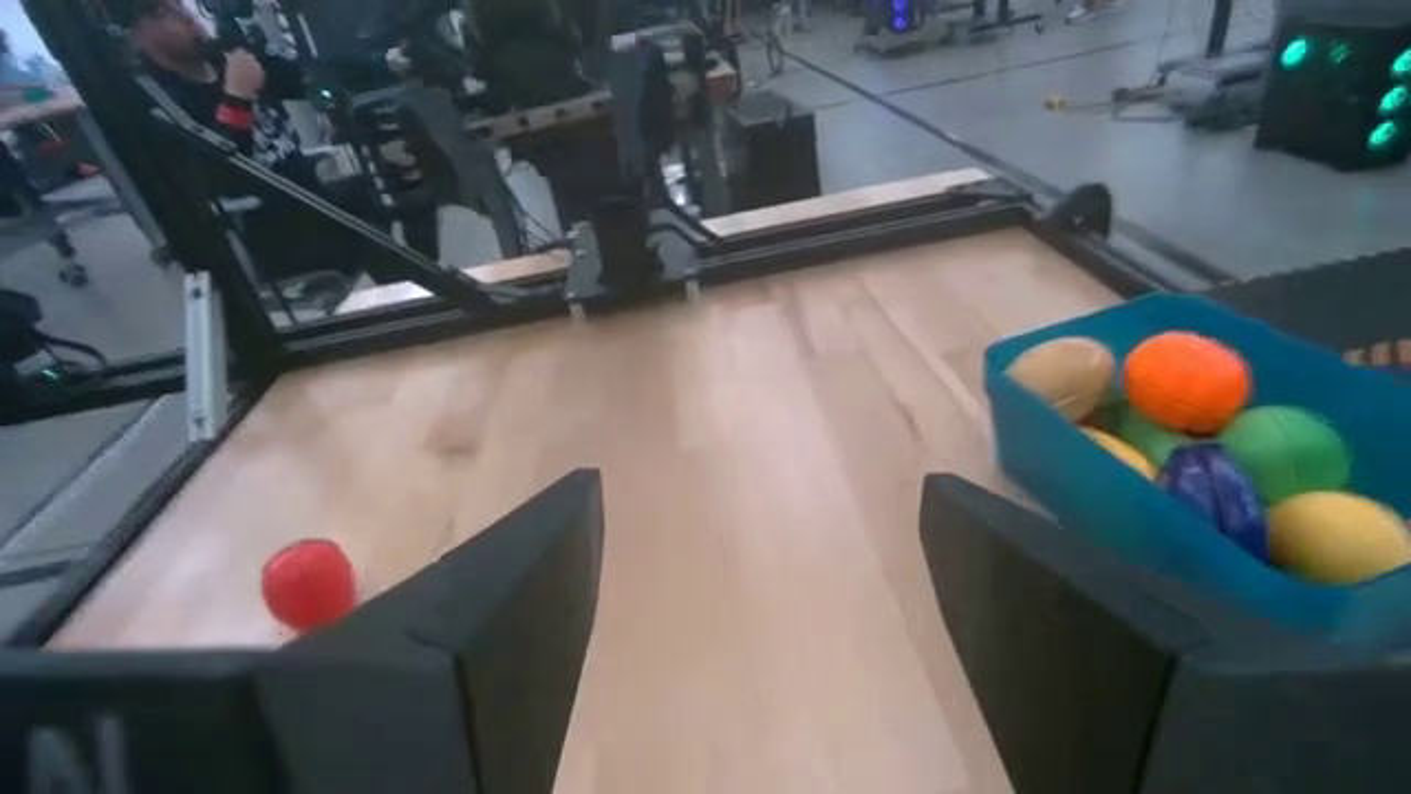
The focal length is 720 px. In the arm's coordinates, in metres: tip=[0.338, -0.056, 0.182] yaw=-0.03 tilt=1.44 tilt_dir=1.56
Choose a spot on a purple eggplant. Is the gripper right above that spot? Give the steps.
Purple eggplant: at (1202, 477)
Going straight down, the gripper lands: below the image
Offset right in the image ≈ 0.174 m
Offset up in the image ≈ 0.154 m
Image right, in the arm's axes = (cos(yaw), sin(yaw)) = (cos(-0.03), sin(-0.03)) = (1.000, -0.030)
Image up, in the arm's axes = (-sin(yaw), cos(yaw)) = (0.030, 1.000)
Move = offset right × image right + offset up × image up = 0.174 × (1.000, -0.030) + 0.154 × (0.030, 1.000) = (0.179, 0.149) m
Goal = tip + move = (0.338, -0.056) + (0.179, 0.149) = (0.517, 0.093) m
Length of the move = √(0.179² + 0.149²) = 0.233 m
Lined up (within 0.02 m)? 0.233 ≥ 0.02, so no
